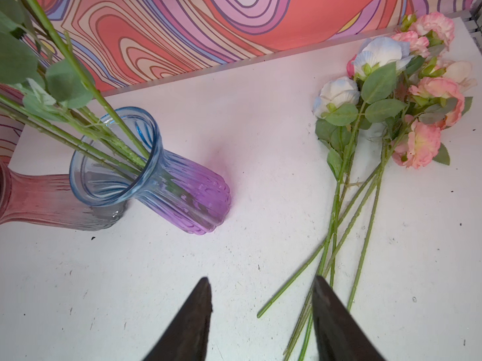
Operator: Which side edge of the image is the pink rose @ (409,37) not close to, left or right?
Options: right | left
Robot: left
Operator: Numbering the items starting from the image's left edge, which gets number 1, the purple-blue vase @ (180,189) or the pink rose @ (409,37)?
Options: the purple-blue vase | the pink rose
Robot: the purple-blue vase
